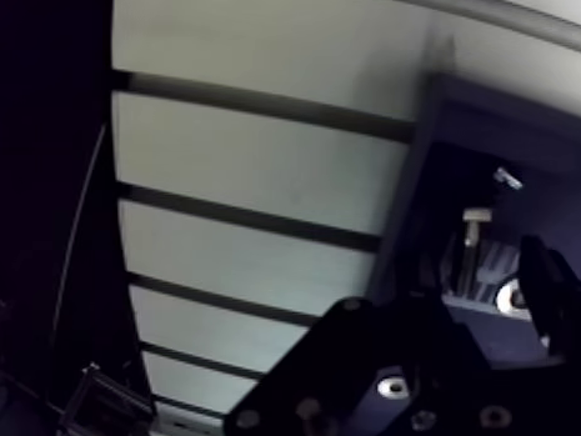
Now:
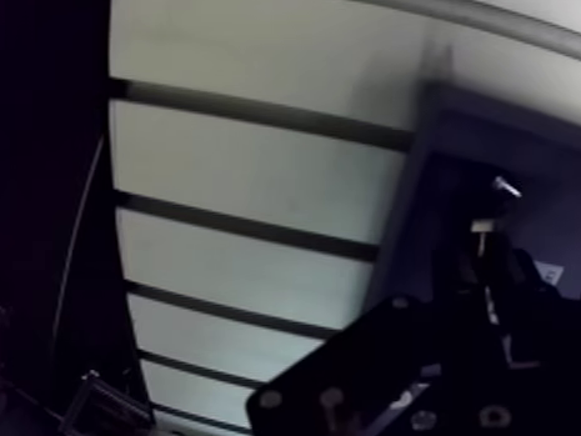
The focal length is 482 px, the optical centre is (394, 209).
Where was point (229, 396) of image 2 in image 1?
[230, 387]
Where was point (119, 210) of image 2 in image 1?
[121, 202]
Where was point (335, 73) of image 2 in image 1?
[338, 64]
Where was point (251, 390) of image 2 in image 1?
[253, 381]
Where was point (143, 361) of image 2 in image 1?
[145, 353]
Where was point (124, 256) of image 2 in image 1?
[126, 248]
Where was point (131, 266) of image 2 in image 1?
[133, 258]
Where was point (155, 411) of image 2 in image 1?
[158, 404]
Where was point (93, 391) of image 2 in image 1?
[93, 384]
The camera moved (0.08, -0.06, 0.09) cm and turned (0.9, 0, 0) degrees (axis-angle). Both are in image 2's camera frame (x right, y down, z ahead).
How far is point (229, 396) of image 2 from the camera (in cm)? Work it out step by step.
Same point in image 1: (230, 387)
Lens distortion: too large to triangulate
Depth by eye ≈ 24.5 cm
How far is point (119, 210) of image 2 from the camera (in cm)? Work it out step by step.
Same point in image 1: (121, 202)
Lens distortion: too large to triangulate
Depth by eye ≈ 18.6 cm
